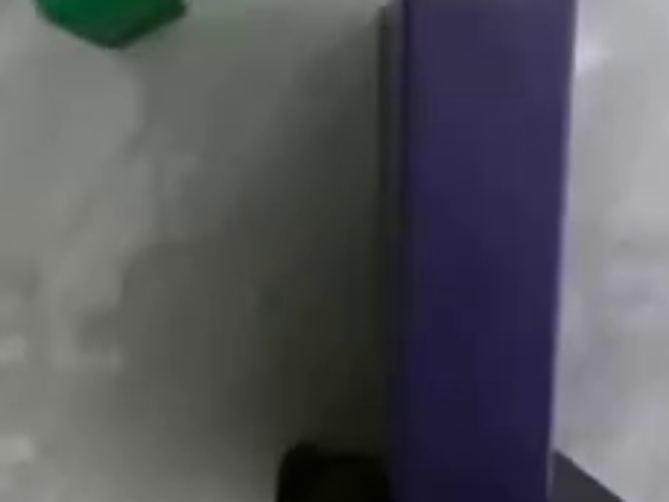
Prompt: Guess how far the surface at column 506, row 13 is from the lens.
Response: About 0.075 m.

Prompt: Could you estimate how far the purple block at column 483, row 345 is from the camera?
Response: About 0.078 m.

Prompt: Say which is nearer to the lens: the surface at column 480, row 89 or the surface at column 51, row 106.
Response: The surface at column 480, row 89.

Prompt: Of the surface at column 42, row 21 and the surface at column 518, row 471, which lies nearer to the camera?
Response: The surface at column 518, row 471.

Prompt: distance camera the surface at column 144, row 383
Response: About 0.106 m.

